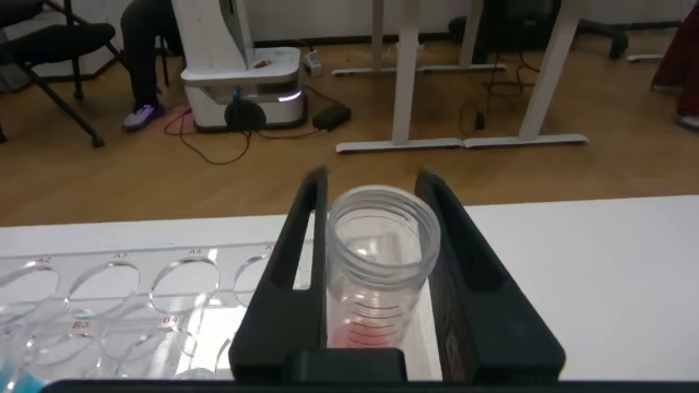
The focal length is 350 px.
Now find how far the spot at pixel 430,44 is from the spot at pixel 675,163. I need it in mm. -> Approximately 1854 mm.
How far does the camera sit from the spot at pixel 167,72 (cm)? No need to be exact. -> 243 cm, roughly.
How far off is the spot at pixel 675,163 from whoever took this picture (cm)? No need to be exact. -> Roughly 152 cm.
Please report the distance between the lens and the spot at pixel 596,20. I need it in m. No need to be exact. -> Maybe 2.94 m.
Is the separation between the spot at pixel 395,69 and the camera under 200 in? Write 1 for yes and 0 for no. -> 1
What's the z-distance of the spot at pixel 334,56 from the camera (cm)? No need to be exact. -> Looks like 269 cm.
